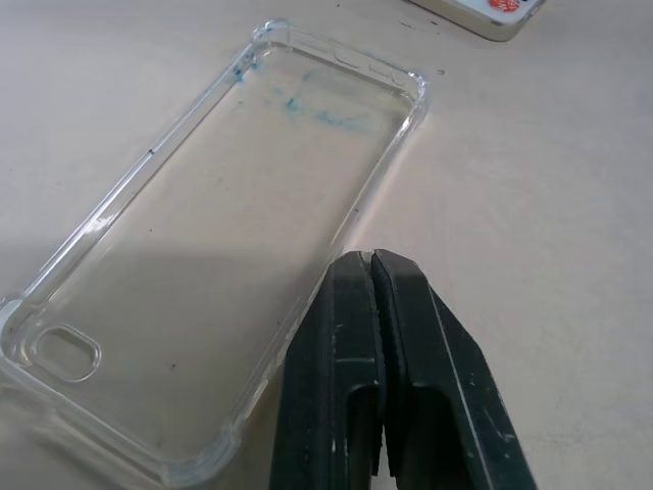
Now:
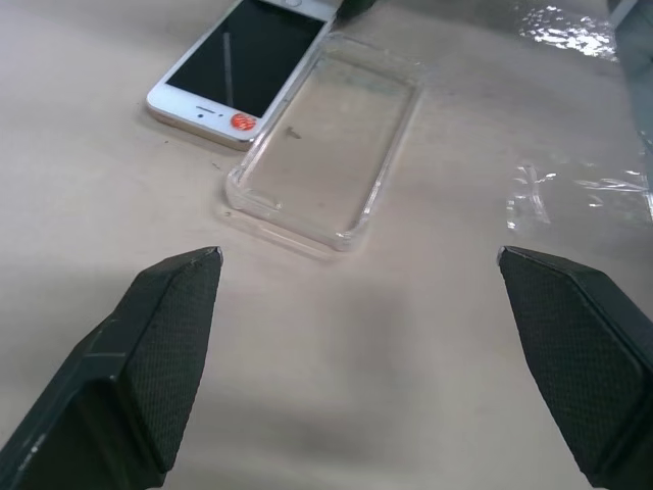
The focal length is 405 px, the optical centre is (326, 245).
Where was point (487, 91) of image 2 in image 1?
out of view
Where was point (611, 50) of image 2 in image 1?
out of view
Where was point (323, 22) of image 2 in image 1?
out of view
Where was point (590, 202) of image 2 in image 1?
out of view
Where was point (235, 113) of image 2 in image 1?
out of view
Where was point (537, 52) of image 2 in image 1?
out of view
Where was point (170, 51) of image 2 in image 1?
out of view
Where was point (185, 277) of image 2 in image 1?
on the gripper
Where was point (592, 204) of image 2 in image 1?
out of view
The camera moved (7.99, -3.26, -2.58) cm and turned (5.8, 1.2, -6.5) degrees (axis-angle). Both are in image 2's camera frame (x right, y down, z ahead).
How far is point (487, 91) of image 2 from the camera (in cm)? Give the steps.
In image 1: out of view, so can't triangulate
Depth by eye ≈ 21.3 cm
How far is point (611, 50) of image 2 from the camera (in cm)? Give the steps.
In image 1: out of view, so can't triangulate
Depth by eye ≈ 25.1 cm
